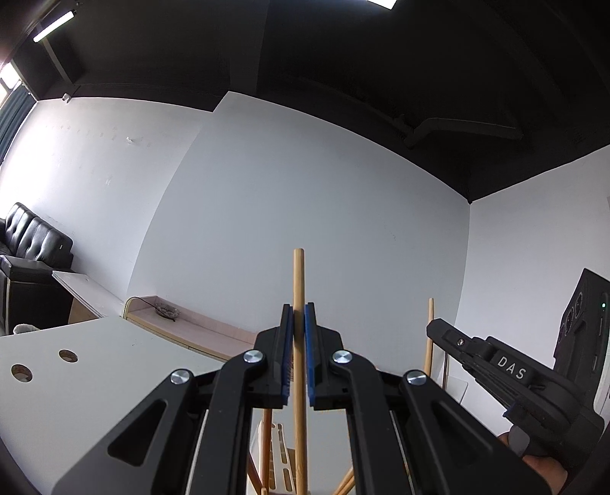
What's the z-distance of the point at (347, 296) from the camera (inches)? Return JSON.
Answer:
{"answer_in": 64.9}
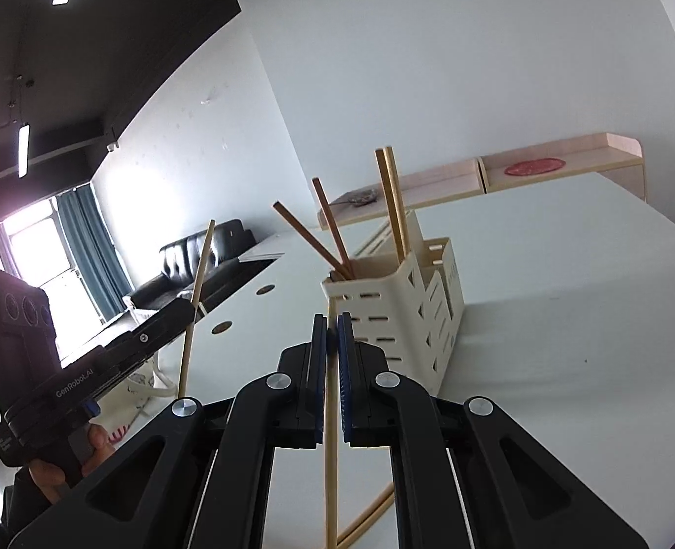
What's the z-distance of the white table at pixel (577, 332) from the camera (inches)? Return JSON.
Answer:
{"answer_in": 11.6}
